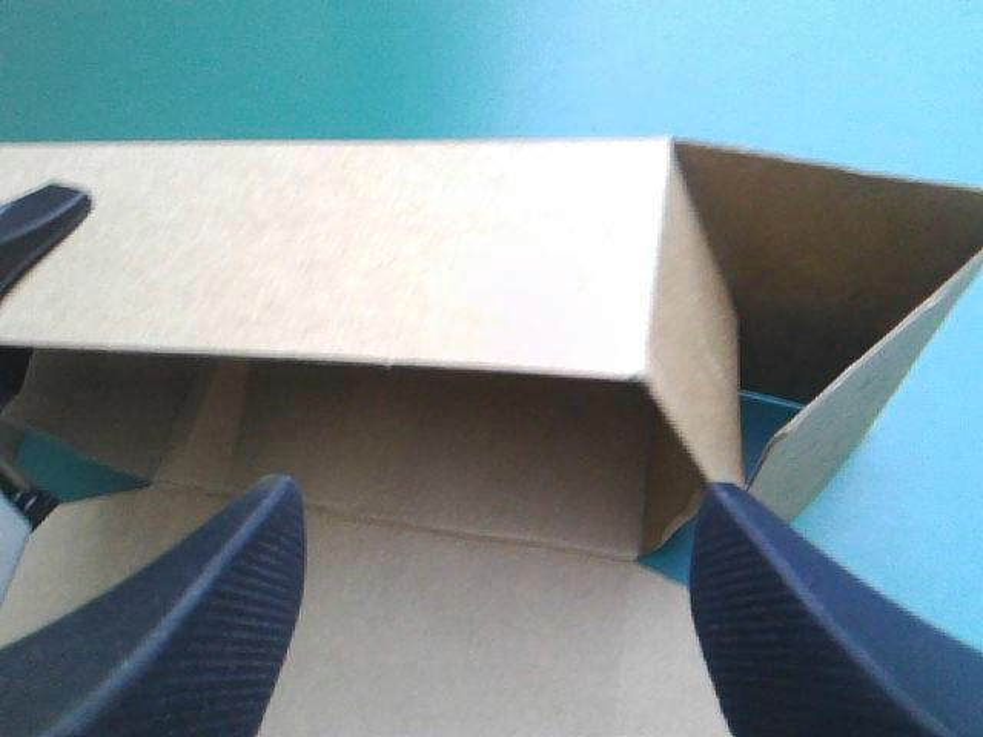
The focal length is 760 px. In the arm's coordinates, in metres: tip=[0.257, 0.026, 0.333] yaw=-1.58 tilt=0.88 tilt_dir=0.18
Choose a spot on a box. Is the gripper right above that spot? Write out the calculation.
Box: at (479, 461)
Going straight down, the gripper lands at: (609, 671)
Error right in the picture ~ -0.062 m
Error up in the picture ~ 0.100 m
Picture right, in the arm's axes = (cos(yaw), sin(yaw)) = (cos(-1.58), sin(-1.58)) = (-0.009, -1.000)
Picture up, in the arm's axes = (-sin(yaw), cos(yaw)) = (1.000, -0.009)
Move = error right * picture right + error up * picture up = -0.062 * (-0.009, -1.000) + 0.100 * (1.000, -0.009) = (0.101, 0.061) m
Goal = tip + move = (0.257, 0.026) + (0.101, 0.061) = (0.358, 0.087) m
Length of the move = sqrt(0.101**2 + 0.061**2) = 0.118 m
Lined up (within 0.02 m)? 0.118 >= 0.02, so no
